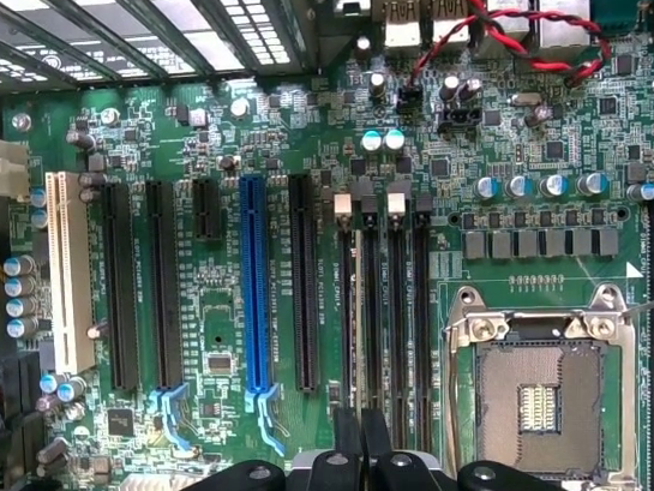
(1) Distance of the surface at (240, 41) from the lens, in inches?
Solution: 6in
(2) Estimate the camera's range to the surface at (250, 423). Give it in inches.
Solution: 8in
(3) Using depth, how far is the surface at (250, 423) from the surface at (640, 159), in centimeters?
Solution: 20cm
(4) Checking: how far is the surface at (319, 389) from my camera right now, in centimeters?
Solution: 20cm
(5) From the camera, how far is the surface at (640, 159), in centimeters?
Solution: 19cm
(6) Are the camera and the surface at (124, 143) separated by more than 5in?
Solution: yes
